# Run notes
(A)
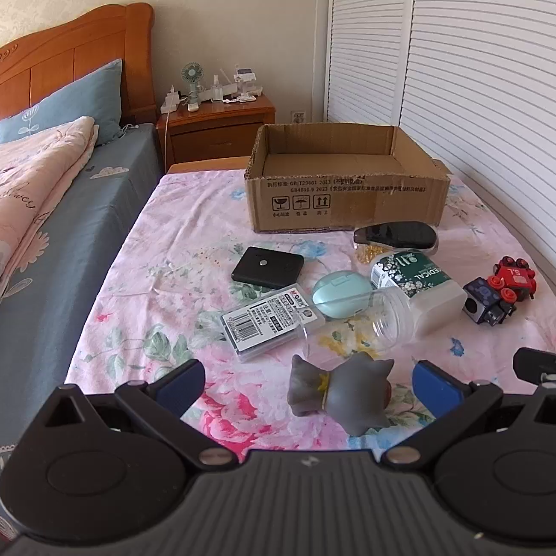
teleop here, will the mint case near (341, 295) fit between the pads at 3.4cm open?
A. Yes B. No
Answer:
B.
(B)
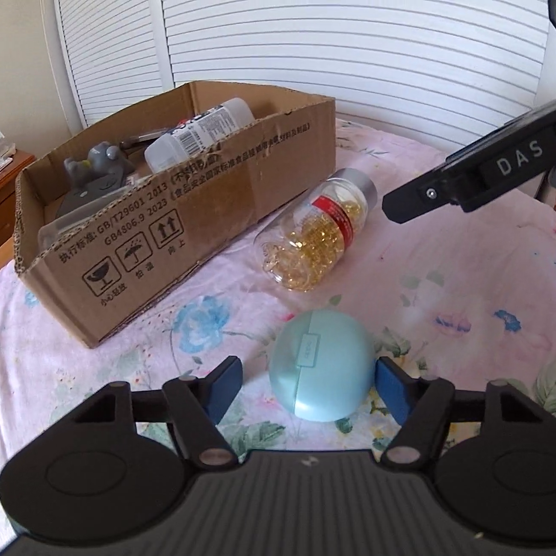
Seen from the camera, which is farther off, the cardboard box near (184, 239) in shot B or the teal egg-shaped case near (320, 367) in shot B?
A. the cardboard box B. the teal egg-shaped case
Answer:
A.
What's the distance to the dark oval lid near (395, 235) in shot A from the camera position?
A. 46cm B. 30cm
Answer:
B.
